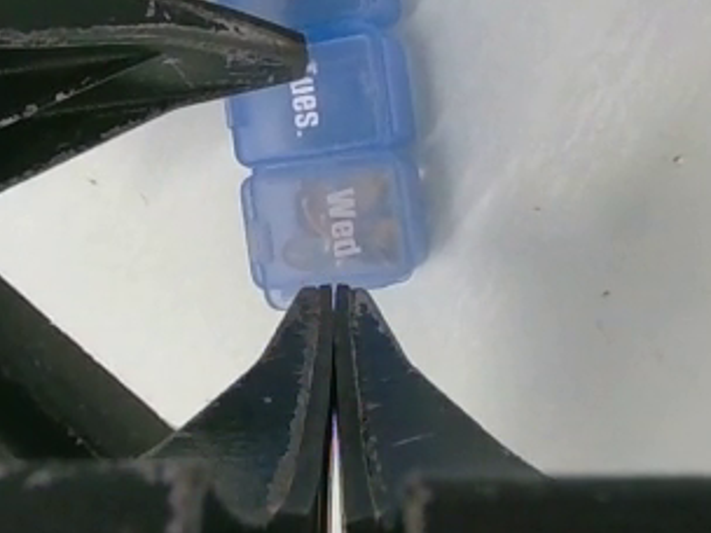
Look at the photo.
The camera sees the point at [581, 220] at a depth of 0.21 m.
The distance separating the point at [419, 251] and the point at [73, 225] is roughly 0.11 m.
In this image, the depth of the point at [73, 225] is roughly 0.26 m.
The point at [684, 471] is at a depth of 0.21 m.
